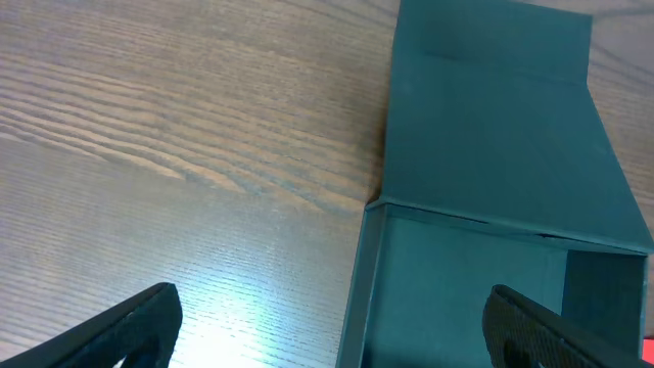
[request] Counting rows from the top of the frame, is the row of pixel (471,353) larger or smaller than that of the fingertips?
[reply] Larger.
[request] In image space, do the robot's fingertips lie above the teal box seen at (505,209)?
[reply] No.
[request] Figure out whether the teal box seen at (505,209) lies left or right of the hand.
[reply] Right.
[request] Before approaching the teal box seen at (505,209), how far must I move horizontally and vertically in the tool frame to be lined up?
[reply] Right 13 cm / down 5 cm.
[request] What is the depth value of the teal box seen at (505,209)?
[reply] About 24 cm.
